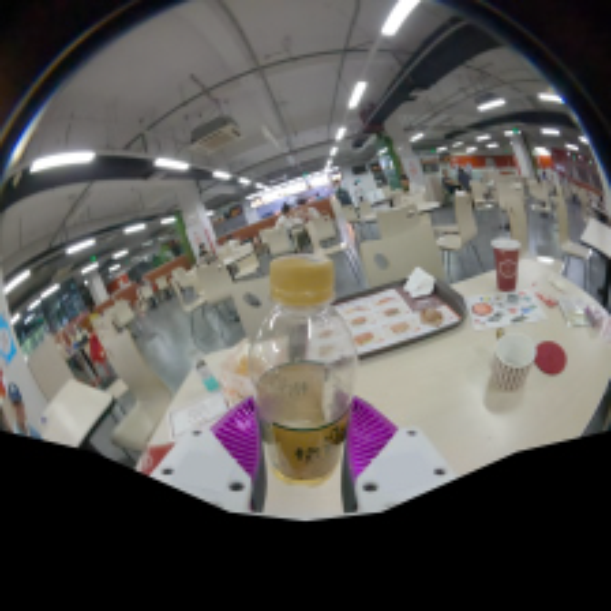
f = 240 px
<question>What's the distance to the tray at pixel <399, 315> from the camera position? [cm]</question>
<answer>54.7 cm</answer>
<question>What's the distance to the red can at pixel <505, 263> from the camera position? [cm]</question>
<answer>42.2 cm</answer>
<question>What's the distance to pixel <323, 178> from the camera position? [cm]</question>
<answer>697.9 cm</answer>
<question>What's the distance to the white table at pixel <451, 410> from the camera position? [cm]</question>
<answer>27.6 cm</answer>
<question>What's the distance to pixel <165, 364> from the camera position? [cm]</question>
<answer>280.1 cm</answer>
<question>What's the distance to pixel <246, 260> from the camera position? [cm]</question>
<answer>372.9 cm</answer>
